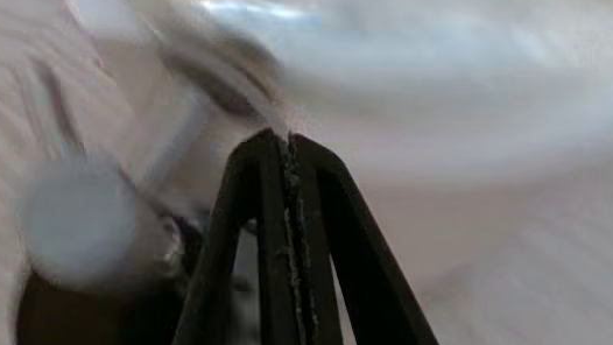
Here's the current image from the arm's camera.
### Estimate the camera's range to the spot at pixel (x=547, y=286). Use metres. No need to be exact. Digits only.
0.39

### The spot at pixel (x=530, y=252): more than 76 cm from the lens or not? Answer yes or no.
No.

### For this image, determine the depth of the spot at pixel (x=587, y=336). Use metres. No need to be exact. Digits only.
0.38

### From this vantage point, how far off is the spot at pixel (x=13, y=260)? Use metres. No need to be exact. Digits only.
0.40

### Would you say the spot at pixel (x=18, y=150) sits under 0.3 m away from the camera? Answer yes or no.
No.

